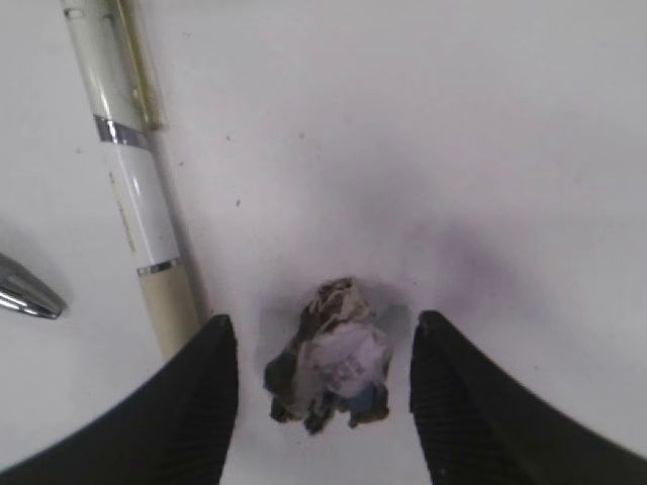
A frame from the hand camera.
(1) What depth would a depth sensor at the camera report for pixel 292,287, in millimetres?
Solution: around 136 mm
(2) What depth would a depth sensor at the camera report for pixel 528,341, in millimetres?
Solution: around 131 mm
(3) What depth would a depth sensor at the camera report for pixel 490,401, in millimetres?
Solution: around 80 mm
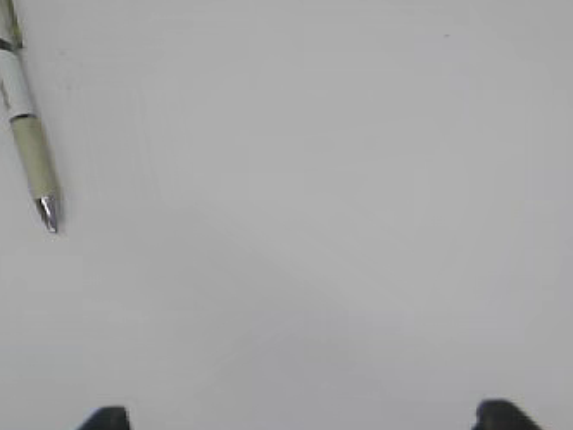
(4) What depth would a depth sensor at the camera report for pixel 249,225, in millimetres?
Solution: around 402 mm
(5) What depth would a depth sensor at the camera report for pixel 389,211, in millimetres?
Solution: around 405 mm
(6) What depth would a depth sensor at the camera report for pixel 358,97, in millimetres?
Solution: around 414 mm
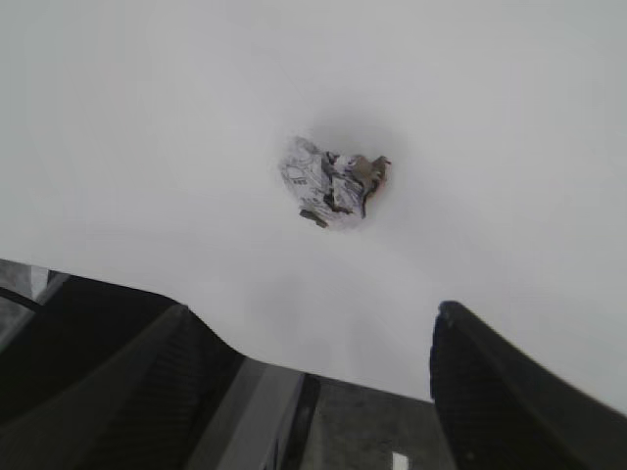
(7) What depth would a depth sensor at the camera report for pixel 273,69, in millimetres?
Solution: around 240 mm
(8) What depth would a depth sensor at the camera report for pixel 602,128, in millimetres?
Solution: around 231 mm
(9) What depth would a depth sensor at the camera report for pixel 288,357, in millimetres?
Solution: around 259 mm
